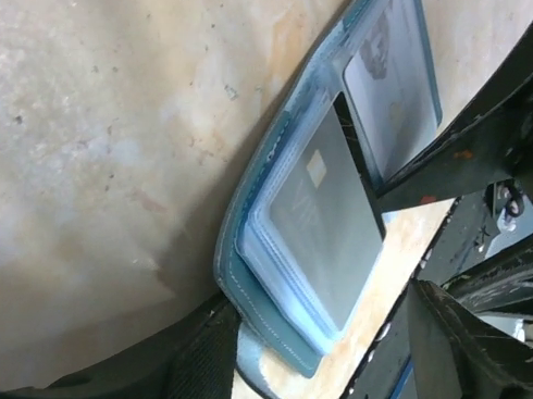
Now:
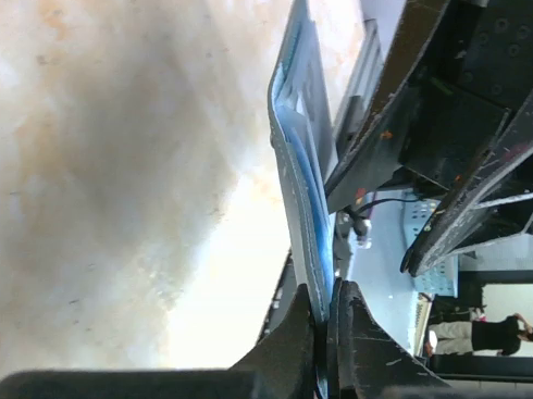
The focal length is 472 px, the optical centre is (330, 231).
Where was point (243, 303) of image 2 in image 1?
[398, 255]
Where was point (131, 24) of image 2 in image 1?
out of view
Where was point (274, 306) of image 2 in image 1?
[422, 265]
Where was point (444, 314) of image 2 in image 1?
out of view
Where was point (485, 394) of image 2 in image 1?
on the gripper
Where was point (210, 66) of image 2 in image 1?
out of view
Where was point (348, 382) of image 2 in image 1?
on the gripper
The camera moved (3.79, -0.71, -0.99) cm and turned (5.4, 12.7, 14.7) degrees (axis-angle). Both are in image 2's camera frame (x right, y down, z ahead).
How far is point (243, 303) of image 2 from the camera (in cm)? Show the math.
Match in image 1: (398, 255)
Lens distortion: small
Corrected for the turn = (398, 255) rotated by (-5.4, -12.7, -14.7) degrees = (304, 295)
Shift in x = 304 − 243 = 61 px
Pixels from centre = 304 − 330 = -26 px
Depth = (focal length × move right − pixels from centre × move ahead) / shift = (472 × 3.79 − (-26) × (-0.99)) / 61 = (1788.88 − 25.74) / 61 = 1763.14 / 61 = 28.9 cm
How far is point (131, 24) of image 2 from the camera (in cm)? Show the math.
Match in image 1: out of view, so can't triangulate
Estimated depth ≈ 19.7 cm
